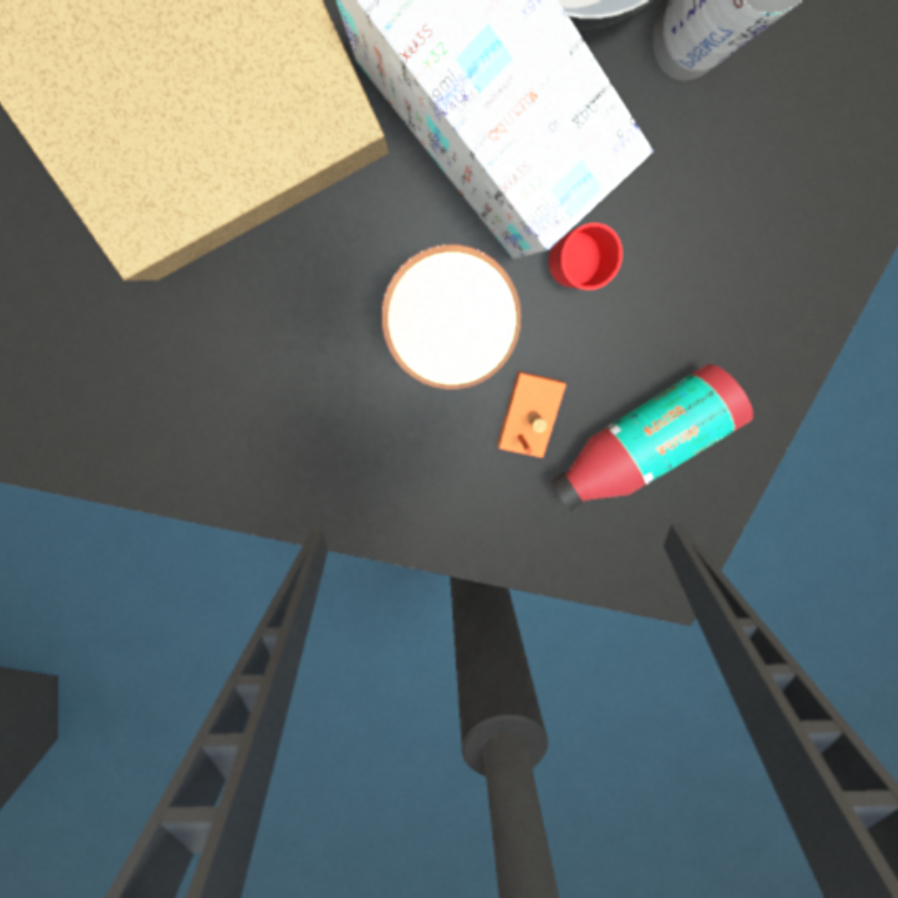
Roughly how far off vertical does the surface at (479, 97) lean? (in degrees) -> 90 degrees
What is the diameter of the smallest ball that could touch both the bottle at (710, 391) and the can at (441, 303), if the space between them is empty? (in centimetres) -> 11 cm
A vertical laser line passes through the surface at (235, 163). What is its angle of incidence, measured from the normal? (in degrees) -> 0 degrees
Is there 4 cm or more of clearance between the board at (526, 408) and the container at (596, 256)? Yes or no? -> yes
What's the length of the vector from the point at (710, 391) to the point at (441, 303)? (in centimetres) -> 21 cm
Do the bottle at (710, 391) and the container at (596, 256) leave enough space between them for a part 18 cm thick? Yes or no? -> no
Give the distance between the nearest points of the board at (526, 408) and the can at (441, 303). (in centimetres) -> 4 cm
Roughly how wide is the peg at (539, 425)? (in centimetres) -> 1 cm
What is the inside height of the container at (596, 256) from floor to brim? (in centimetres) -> 4 cm
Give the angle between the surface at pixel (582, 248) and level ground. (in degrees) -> 0 degrees
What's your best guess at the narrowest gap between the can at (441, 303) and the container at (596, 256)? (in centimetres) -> 4 cm
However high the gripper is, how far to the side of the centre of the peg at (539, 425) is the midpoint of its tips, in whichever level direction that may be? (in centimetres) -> 8 cm
